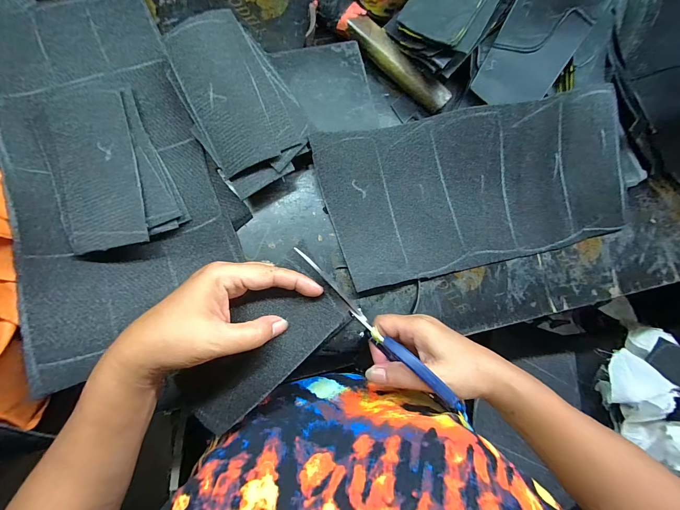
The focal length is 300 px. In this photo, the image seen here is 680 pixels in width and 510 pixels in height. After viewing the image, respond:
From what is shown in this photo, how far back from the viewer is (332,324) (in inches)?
10.32

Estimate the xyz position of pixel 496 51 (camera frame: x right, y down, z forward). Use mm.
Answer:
(184, -238, 352)

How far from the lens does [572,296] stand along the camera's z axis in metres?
0.38

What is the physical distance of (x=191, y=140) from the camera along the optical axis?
0.36 m

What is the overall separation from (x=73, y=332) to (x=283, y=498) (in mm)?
250

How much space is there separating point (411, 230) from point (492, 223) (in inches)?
4.16

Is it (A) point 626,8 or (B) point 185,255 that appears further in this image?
(A) point 626,8

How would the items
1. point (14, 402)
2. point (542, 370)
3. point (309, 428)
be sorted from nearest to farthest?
1. point (309, 428)
2. point (14, 402)
3. point (542, 370)

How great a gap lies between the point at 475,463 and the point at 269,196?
1.048 ft

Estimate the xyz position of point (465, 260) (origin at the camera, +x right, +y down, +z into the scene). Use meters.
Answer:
(0.156, 0.007, 0.374)

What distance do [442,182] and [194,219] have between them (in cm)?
29.9

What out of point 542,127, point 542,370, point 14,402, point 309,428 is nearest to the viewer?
point 309,428

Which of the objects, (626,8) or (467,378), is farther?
(626,8)

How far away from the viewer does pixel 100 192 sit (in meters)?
0.32

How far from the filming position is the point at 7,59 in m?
0.34

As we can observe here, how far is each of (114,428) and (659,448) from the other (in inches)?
29.39

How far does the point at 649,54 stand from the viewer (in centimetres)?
36.7

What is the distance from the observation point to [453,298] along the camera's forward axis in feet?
1.21

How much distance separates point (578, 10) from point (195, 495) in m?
0.55

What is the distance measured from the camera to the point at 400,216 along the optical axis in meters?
0.37

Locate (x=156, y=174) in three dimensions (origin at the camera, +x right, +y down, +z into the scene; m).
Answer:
(-0.205, -0.091, 0.337)

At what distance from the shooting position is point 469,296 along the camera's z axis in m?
0.37
